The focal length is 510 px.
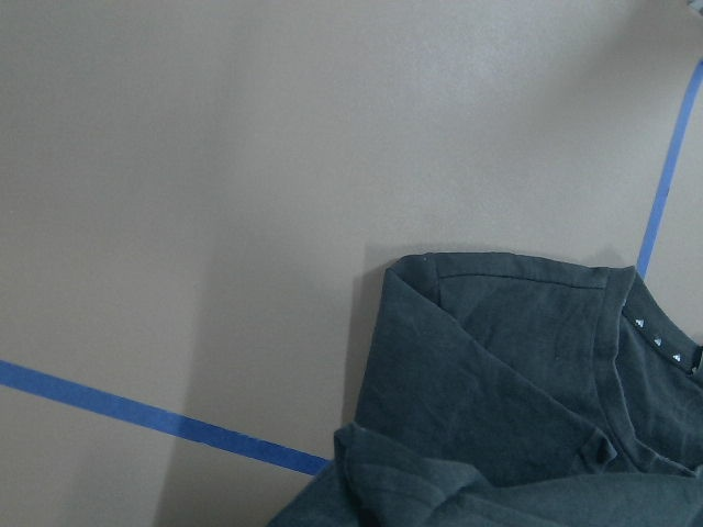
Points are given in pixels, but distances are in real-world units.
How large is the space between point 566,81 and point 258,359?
0.841 feet

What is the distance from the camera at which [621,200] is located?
1.107ft

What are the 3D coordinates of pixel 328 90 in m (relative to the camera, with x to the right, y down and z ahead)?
(-0.012, -0.094, 0.274)

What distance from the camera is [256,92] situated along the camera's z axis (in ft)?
0.858

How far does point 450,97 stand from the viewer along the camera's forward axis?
298 millimetres

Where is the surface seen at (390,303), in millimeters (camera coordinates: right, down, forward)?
(20, 20, 271)

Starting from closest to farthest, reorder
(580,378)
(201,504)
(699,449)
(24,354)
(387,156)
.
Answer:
(24,354) → (201,504) → (387,156) → (580,378) → (699,449)

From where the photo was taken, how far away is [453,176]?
29.7 centimetres

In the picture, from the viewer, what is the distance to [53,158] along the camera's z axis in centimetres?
23.0

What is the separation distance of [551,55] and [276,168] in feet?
0.638

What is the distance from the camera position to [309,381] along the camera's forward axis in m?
0.264

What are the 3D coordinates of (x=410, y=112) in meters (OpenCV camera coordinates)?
(0.033, -0.087, 0.289)

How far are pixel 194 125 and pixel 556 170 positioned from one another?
8.55 inches

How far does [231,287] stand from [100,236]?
6.4cm

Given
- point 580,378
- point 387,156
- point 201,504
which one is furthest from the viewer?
point 580,378

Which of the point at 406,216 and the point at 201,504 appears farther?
the point at 406,216

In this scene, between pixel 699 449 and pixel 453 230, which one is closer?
pixel 453 230

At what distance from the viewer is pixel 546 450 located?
1.010ft

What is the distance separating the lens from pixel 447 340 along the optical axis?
282 mm

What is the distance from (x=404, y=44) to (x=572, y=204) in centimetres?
14.5

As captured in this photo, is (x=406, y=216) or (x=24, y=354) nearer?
(x=24, y=354)

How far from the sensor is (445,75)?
29.8cm

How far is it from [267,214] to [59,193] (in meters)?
0.094
